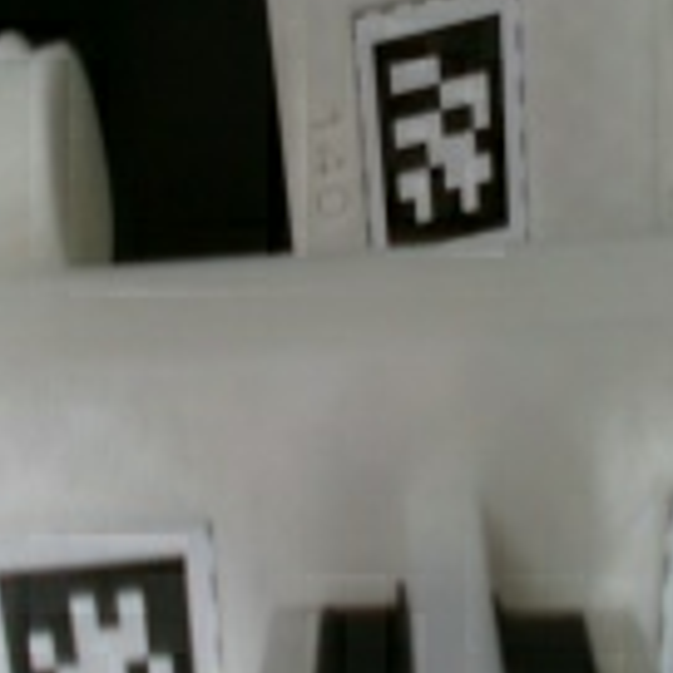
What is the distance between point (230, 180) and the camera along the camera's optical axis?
135 mm

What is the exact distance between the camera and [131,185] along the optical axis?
136 mm

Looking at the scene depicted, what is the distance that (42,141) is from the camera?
0.320ft

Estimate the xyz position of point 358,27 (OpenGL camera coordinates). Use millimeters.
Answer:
(3, 26, -117)

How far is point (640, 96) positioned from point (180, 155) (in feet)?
0.249

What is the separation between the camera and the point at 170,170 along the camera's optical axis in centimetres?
13.5

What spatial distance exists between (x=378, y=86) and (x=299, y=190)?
1.6 centimetres

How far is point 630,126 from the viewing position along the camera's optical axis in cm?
12.0

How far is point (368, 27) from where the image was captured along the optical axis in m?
0.117

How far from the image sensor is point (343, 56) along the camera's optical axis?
11.8 centimetres

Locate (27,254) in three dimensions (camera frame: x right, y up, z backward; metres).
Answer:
(-0.037, 0.006, -0.098)

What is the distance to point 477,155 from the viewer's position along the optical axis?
0.121 meters

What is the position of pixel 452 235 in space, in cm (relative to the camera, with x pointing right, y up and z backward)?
(1.9, 0.9, -12.5)

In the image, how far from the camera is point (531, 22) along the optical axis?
117 mm

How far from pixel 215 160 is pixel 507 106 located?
5.0 centimetres
